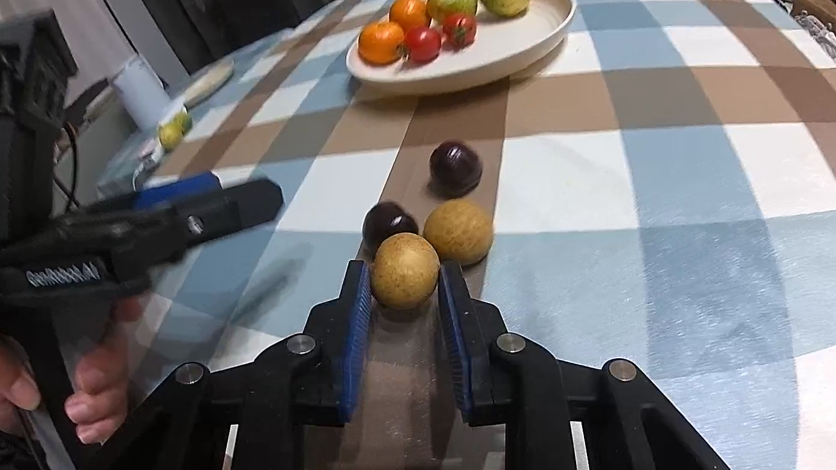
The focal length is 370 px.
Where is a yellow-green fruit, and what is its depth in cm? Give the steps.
Pixel: (407, 263)
Endpoints: (396, 308), (414, 234)
Span in the image = √((414 - 396)² + (308 - 234)²) = 76 px
True span ≈ 2.5 cm
Depth = focal length · true span / span in the image = 370 · 2.5 / 76 = 12.2 cm
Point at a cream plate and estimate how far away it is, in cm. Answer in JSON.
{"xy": [450, 72], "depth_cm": 21.8}
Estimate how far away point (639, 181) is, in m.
0.15
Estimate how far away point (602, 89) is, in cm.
20.0
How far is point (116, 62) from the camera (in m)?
2.43
